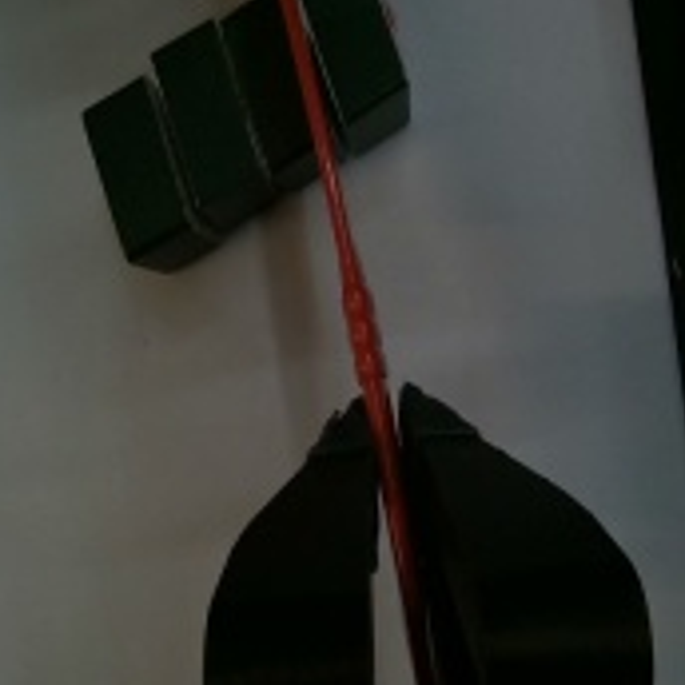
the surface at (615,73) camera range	20.1 cm
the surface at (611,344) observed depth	20.2 cm
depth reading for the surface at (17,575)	22.4 cm
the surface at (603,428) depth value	20.3 cm
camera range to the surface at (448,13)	20.7 cm
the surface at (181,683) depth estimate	21.9 cm
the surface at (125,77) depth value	21.9 cm
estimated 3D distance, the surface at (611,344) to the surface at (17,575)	21.5 cm
